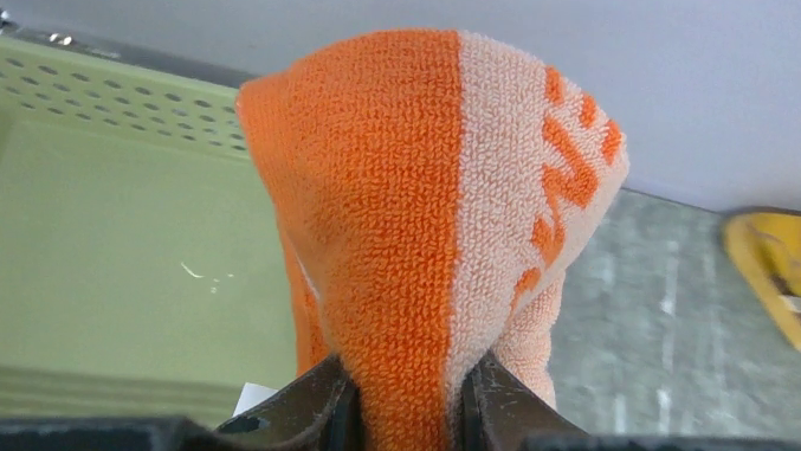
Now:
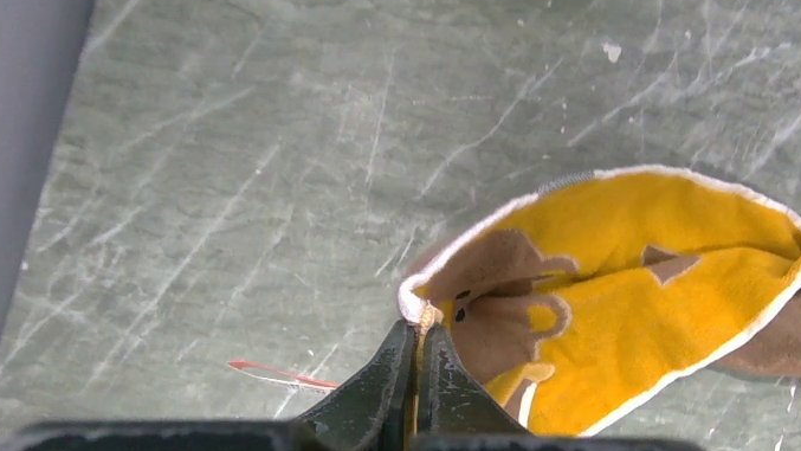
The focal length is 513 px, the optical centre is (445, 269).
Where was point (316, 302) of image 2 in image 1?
out of view
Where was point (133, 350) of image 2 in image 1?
out of view
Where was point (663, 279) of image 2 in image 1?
out of view
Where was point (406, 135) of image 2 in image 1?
out of view
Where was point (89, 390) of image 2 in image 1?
out of view
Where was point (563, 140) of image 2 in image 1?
out of view
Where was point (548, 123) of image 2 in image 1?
out of view
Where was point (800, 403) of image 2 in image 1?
out of view
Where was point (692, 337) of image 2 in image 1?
out of view
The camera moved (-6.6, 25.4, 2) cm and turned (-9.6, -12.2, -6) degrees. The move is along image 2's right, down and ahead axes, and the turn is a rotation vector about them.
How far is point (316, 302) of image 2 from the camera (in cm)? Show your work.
In image 1: out of view, so can't triangulate
Depth by eye ≈ 32.3 cm
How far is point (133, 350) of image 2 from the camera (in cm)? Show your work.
In image 1: out of view, so can't triangulate
Depth by eye ≈ 31.7 cm
